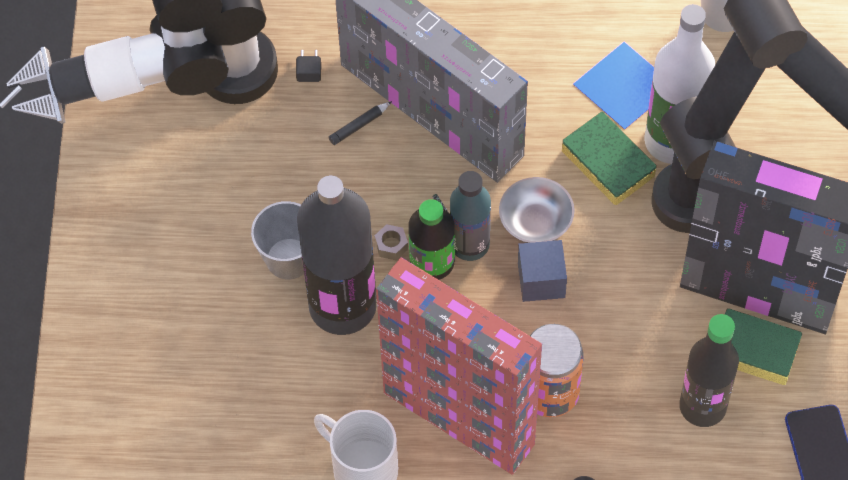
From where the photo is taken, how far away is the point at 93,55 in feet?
9.64

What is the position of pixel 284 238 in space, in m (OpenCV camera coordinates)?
(-0.182, -0.002, 2.964)

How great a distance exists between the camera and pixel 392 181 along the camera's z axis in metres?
3.01

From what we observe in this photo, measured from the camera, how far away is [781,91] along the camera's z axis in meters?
3.06

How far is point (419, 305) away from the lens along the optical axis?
2.59m

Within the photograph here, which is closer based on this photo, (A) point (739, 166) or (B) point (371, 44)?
(A) point (739, 166)

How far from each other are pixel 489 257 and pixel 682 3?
0.48 metres

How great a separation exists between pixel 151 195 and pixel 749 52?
0.84 meters

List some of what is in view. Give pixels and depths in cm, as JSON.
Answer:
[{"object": "bottle", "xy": [432, 239], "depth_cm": 284.8}, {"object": "sponge", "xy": [764, 346], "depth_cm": 285.3}]

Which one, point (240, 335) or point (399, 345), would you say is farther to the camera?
point (240, 335)

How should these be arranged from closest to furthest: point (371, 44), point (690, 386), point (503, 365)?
point (503, 365)
point (690, 386)
point (371, 44)

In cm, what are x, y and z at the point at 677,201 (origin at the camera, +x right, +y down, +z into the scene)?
(32.8, -5.0, 293.8)

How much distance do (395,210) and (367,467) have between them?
1.200 feet

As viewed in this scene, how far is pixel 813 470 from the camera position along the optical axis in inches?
110.25

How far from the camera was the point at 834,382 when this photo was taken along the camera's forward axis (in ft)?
9.40

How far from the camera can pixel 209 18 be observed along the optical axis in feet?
9.45

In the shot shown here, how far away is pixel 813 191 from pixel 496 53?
598 millimetres

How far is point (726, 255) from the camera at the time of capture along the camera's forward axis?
2.81m
